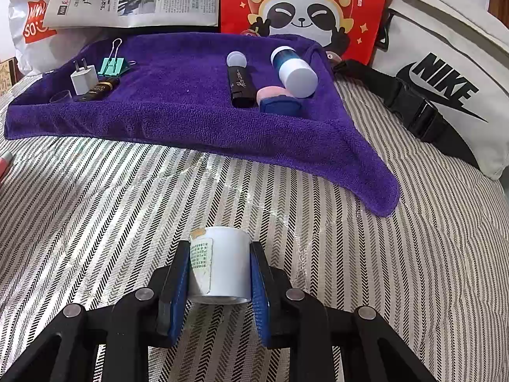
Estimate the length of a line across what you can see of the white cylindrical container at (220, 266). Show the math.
True span ≈ 2.6 cm
Opposite edges: (190, 265), (250, 265)
Span in the image = 250 − 190 = 60 px
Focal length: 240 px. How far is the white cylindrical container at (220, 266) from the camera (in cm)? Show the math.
Depth = focal length × true span / span in the image = 240 × 2.6 / 60 = 10.4 cm
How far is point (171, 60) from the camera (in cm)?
29.2
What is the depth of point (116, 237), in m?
0.132
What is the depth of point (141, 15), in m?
0.275
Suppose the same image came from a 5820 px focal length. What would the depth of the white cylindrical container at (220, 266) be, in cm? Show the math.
Depth = focal length × true span / span in the image = 5820 × 2.6 / 60 = 252.2 cm
